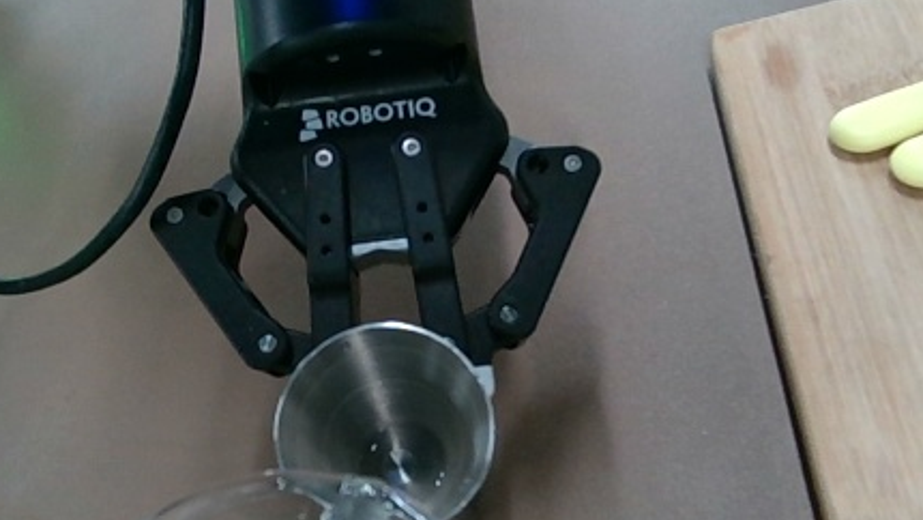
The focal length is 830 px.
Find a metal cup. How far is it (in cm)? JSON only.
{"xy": [385, 402], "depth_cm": 19.3}
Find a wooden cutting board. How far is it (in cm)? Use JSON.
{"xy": [889, 280], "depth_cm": 26.0}
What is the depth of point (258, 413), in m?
0.350
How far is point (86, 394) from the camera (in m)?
0.396
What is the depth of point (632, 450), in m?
0.279
